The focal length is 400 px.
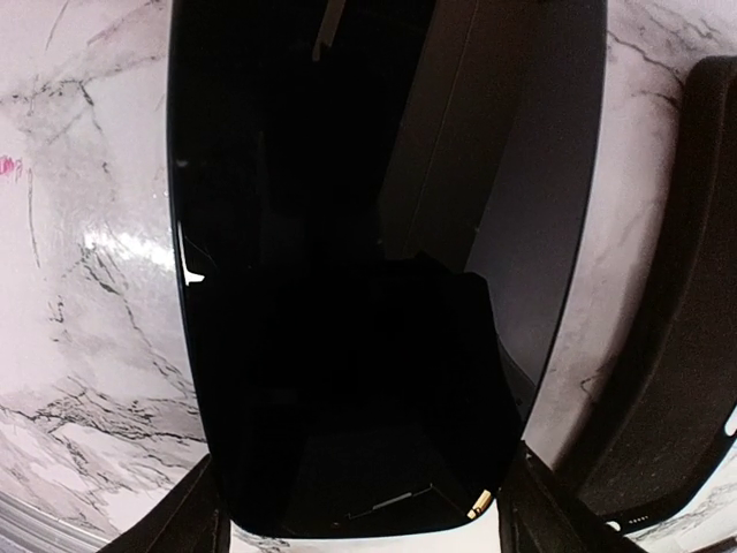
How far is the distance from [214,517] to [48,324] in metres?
0.062

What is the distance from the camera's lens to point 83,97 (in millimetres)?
59

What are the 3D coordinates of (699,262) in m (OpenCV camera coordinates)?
(0.078, -0.003, 0.068)

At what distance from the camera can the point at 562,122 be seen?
2.47 inches

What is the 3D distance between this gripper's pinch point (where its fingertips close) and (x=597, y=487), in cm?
7.3

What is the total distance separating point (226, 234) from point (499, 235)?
49 mm

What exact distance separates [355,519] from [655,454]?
93 millimetres

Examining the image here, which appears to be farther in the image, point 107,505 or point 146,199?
point 107,505

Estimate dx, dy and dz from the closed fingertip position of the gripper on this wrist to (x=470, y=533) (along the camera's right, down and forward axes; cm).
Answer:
(3.5, 3.4, 1.5)

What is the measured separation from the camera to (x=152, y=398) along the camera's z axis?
8.4 cm

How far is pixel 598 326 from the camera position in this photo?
3.14 inches

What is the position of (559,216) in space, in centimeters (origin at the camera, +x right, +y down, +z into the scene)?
(3.8, -1.1, 6.9)

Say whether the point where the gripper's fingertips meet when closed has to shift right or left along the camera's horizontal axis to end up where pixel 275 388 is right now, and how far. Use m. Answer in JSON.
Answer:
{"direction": "left", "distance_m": 0.018}

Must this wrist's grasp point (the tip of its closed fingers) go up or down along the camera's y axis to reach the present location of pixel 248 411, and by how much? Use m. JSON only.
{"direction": "up", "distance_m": 0.023}

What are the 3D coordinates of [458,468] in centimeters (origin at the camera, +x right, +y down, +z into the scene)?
(2.4, 4.7, 8.6)

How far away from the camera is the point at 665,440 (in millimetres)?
88

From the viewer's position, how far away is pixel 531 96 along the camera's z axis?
0.061m

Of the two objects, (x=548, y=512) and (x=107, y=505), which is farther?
(x=107, y=505)

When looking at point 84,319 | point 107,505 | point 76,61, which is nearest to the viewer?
point 76,61

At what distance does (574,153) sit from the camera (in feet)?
0.213

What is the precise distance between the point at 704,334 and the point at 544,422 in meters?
0.049

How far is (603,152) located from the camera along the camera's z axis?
6.5 cm

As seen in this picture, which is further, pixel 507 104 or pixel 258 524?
pixel 258 524

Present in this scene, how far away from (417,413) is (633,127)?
0.075 m

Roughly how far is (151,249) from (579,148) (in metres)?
0.085

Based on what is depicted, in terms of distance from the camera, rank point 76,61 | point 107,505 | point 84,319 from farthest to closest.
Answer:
point 107,505
point 84,319
point 76,61

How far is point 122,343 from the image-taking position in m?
0.079
